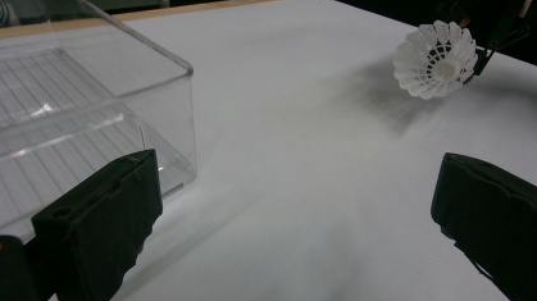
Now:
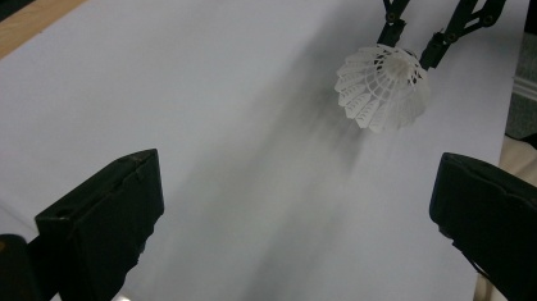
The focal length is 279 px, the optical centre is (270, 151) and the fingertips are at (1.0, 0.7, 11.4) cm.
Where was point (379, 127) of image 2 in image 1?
[428, 96]
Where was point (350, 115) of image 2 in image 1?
[403, 86]
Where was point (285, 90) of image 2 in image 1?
[343, 82]
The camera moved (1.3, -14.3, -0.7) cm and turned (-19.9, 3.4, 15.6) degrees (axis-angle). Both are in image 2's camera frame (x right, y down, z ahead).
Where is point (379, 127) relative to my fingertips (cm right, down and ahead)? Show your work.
In image 1: (428, 96)
Lens distortion: small
With the camera's turn undone = (428, 96) rotated by (19.9, -3.4, -15.6) degrees = (394, -59)
Shift in y = -59 - 127 = -186 px
Pixels from centre = -59 - 151 = -210 px
Depth = (focal length × move down - pixels from centre × move ahead) / shift = (279 × (-14.3) - (-210) × (-0.7)) / (-186) = (-3989.7 - 147) / (-186) = -4136.7 / (-186) = 22.2 cm
Right of the camera = (x - centre x) × depth / focal length = (379 - 270) × 22.2 / 279 = 8.7 cm
Down from the camera = (y - centre y) × depth / focal length = (127 - 151) × 22.2 / 279 = -1.9 cm
From the fingertips = (right, down, depth) - fingertips = (8.7, -1.9, 22.2) - (1.0, 0.7, 11.4) = (7.7, -2.6, 10.8) cm
Would the fingertips close on that exact spot? no
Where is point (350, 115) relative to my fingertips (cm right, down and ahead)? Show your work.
In image 1: (403, 86)
Lens distortion: small
With the camera's turn undone = (403, 86) rotated by (19.9, -3.4, -15.6) degrees = (365, -65)
Shift in y = -65 - 115 = -180 px
Pixels from centre = -65 - 151 = -216 px
Depth = (focal length × move down - pixels from centre × move ahead) / shift = (279 × (-14.3) - (-216) × (-0.7)) / (-180) = (-3989.7 - 151.2) / (-180) = -4140.9 / (-180) = 23.0 cm
Right of the camera = (x - centre x) × depth / focal length = (350 - 270) × 23.0 / 279 = 6.6 cm
Down from the camera = (y - centre y) × depth / focal length = (115 - 151) × 23.0 / 279 = -3.0 cm
From the fingertips = (right, down, depth) - fingertips = (6.6, -3.0, 23.0) - (1.0, 0.7, 11.4) = (5.6, -3.7, 11.6) cm
Would the fingertips close on that exact spot? no
